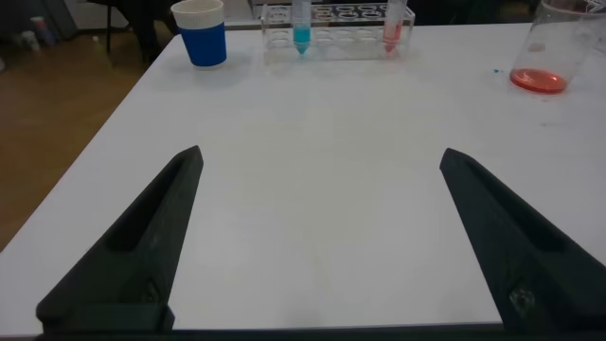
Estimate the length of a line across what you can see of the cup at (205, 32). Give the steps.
Physical span ≈ 6.4 cm
Edges: (181, 34), (224, 31)
Span in the image = √((224 - 181)² + (34 - 31)²) = 43 px
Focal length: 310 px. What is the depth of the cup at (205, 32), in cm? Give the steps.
Depth = focal length × physical span / span in the image = 310 × 6.4 / 43 = 46.1 cm
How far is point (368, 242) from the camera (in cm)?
26.0
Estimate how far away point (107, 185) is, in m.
0.32
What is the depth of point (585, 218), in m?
0.27
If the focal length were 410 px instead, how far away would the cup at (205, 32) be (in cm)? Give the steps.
Depth = focal length × physical span / span in the image = 410 × 6.4 / 43 = 61.0 cm
